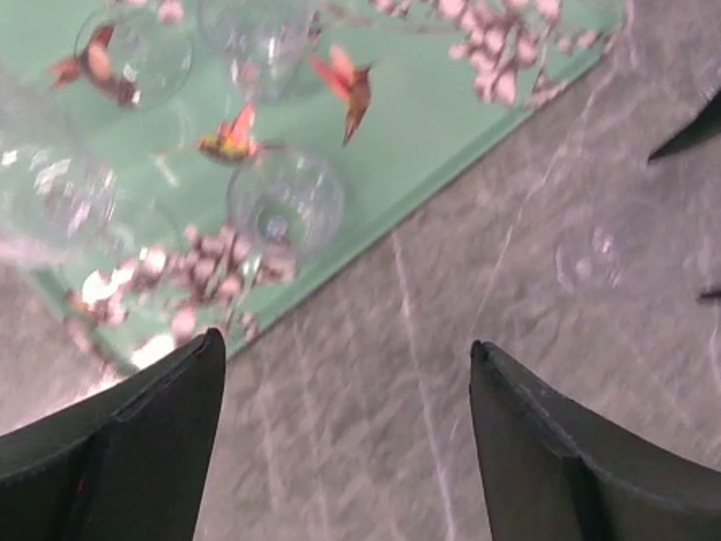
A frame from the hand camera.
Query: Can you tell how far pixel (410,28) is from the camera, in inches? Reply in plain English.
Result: 17.9 inches.
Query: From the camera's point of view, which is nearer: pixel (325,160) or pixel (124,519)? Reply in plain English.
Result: Pixel (124,519) is closer to the camera.
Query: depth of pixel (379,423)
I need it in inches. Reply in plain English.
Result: Approximately 16.2 inches.
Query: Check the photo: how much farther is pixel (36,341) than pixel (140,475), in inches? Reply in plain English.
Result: Roughly 11.4 inches farther from the camera.
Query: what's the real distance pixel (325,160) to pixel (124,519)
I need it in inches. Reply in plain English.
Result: It comes to 13.9 inches.
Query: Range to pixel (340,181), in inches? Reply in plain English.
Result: Roughly 16.9 inches.
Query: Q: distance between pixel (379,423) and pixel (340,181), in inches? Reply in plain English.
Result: ~6.4 inches
